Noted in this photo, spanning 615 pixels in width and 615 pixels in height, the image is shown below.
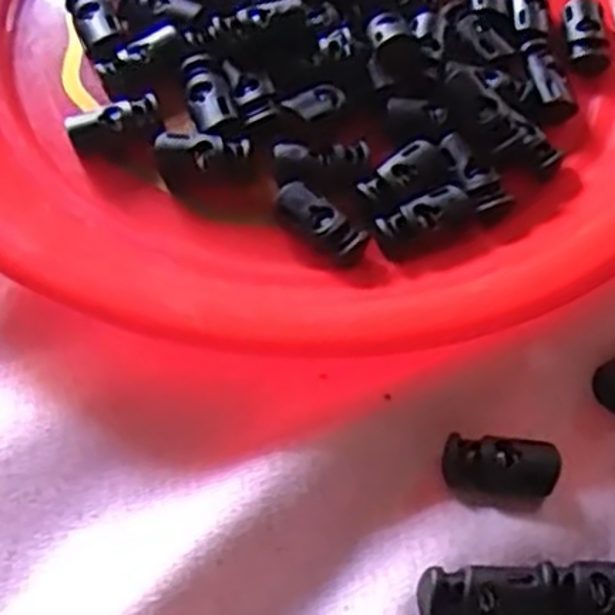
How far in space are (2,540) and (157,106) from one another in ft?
0.427

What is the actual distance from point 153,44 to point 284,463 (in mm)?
140

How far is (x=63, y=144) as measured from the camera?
0.922 ft

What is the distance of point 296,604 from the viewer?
0.217m

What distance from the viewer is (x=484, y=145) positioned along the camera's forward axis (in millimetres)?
270

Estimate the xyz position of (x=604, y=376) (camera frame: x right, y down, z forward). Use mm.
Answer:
(78, 18, 245)

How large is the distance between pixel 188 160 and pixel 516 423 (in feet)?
0.389

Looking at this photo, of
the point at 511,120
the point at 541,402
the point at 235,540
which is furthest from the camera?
the point at 511,120

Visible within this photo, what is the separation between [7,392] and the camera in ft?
0.789

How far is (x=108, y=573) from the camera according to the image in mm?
215

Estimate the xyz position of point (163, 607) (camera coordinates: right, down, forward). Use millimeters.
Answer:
(-31, 65, 207)

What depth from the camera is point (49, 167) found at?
0.279 m

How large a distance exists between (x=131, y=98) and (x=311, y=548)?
0.461 ft

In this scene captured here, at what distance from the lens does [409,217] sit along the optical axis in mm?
262

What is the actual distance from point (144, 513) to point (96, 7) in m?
0.162

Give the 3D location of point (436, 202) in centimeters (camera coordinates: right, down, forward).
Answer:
(3.6, -2.9, 26.3)

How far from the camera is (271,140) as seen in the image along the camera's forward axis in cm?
27.0

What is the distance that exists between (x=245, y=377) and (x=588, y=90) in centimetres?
15.1

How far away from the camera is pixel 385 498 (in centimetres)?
22.7

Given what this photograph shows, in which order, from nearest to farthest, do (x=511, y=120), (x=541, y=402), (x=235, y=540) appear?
(x=235, y=540) → (x=541, y=402) → (x=511, y=120)

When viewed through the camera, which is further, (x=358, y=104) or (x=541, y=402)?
(x=358, y=104)
